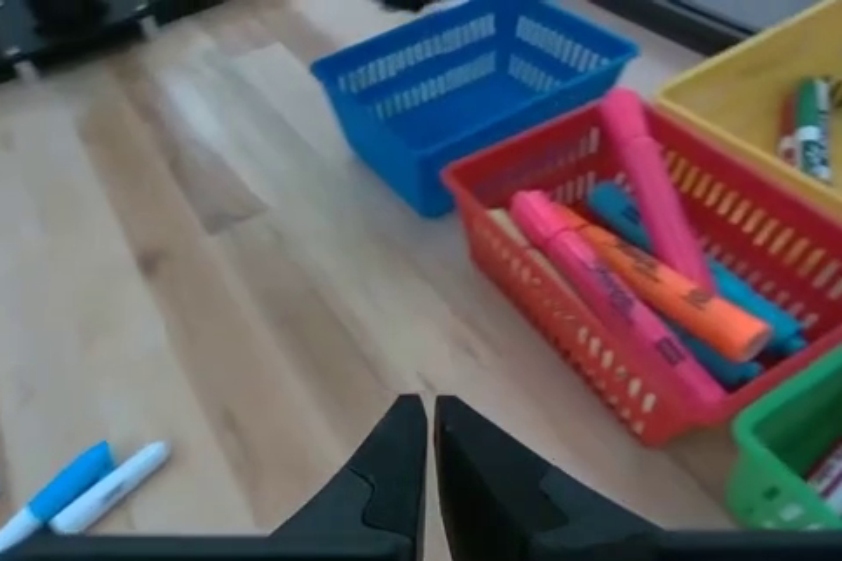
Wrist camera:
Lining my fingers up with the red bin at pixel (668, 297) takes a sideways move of 11.2 centimeters right.
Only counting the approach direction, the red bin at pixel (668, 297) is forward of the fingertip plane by 12.7 centimeters.
